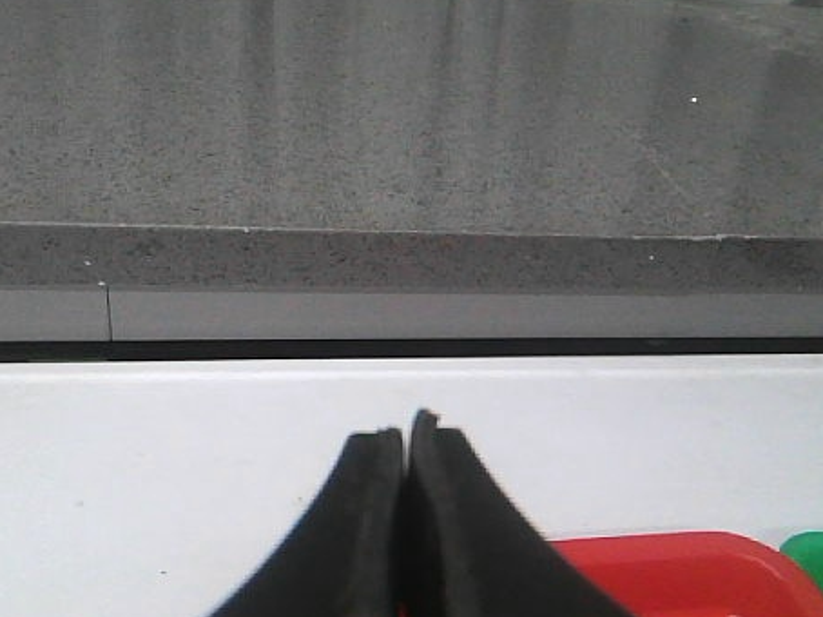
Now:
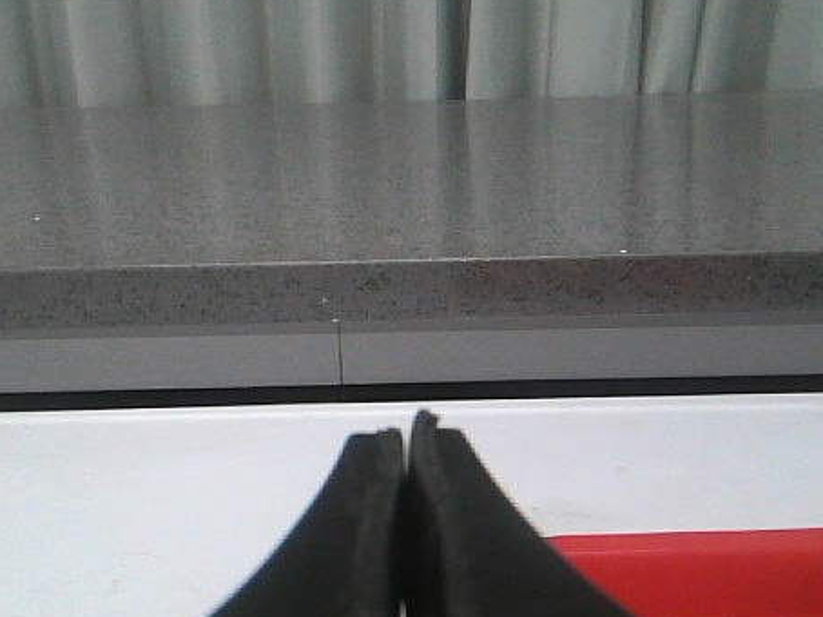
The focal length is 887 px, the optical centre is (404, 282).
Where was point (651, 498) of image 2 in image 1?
hidden
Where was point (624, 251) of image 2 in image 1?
[411, 226]
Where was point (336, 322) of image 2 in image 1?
[101, 284]
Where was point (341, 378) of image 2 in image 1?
[104, 334]
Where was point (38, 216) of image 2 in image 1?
out of view
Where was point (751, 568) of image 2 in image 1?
hidden
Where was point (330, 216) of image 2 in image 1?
[101, 149]
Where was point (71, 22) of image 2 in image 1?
out of view
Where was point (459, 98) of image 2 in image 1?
out of view
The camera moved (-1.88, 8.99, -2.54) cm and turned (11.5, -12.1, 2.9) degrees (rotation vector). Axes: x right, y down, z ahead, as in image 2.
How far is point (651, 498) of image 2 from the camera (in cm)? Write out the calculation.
Same point in image 1: hidden, so can't triangulate
Estimated depth ≈ 47.2 cm
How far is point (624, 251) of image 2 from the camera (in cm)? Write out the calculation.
Same point in image 1: (411, 226)
Lens distortion: small
Corrected for the turn = (411, 226) rotated by (-11.5, 12.1, -2.9) degrees = (604, 401)
Shift in y = 401 − 251 = 150 px
Pixels from centre = 401 − 282 = 119 px
Depth = (focal length × move down − pixels from centre × move ahead) ÷ shift = (887 × 8.99 − 119 × (-2.54)) ÷ 150 = (7974.13 − (-302.26)) ÷ 150 = 8276.39 ÷ 150 = 55.2 cm
